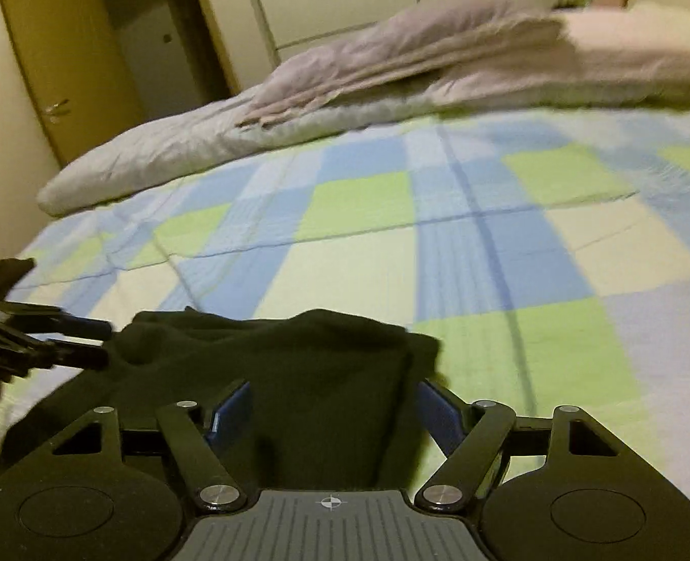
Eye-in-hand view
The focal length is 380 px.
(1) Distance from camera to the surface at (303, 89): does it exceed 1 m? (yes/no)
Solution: no
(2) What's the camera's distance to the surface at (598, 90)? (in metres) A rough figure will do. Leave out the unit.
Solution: 0.62
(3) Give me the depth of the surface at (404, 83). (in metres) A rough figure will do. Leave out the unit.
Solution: 0.75
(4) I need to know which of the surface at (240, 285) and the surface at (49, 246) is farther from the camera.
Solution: surface at (49, 246)
